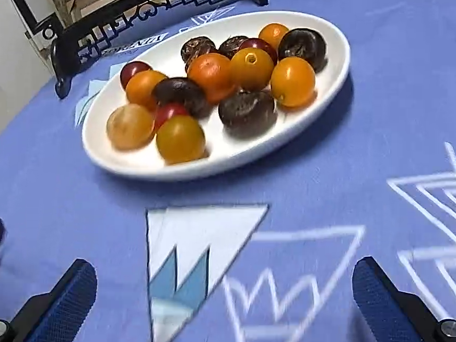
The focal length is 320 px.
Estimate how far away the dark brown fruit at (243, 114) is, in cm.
23.6
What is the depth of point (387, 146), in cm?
19.9
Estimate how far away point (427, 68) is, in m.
0.239
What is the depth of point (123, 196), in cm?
25.0
